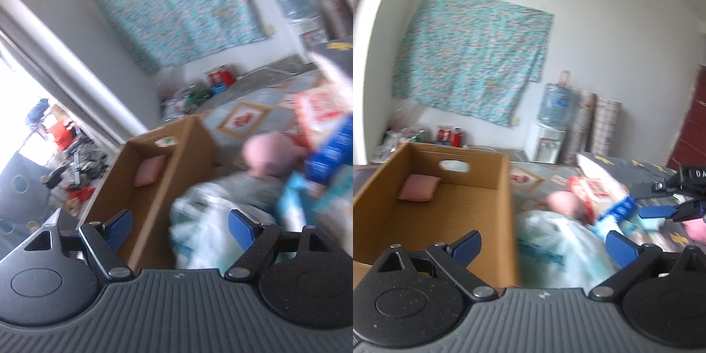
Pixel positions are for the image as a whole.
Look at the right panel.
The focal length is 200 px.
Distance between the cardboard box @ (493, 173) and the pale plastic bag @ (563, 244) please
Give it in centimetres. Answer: 29.7 centimetres
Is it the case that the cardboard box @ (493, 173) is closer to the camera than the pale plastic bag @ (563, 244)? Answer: nope
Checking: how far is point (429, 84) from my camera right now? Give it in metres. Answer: 1.610 metres
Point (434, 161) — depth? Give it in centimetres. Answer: 50.1 centimetres
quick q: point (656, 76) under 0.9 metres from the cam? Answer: nope
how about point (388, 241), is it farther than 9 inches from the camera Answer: yep
